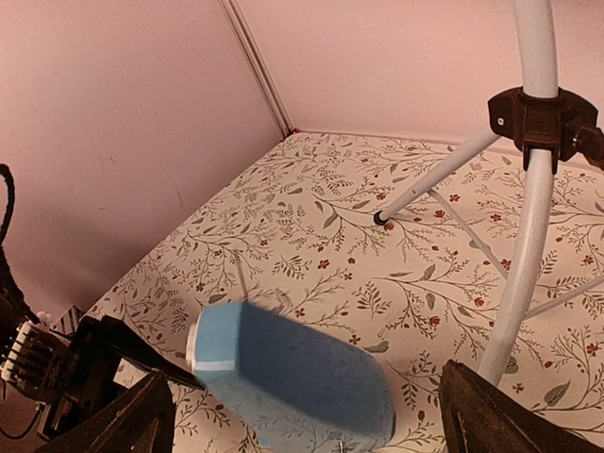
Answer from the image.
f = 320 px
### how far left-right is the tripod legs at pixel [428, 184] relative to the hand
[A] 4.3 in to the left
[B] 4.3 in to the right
B

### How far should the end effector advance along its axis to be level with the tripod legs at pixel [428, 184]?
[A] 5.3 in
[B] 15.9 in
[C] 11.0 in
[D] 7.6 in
D

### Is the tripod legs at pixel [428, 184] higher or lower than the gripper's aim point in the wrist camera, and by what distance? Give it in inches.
0.2 in up

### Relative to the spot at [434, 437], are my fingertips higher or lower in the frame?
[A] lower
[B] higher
B

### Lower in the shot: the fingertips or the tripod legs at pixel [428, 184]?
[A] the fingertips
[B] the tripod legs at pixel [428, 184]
A

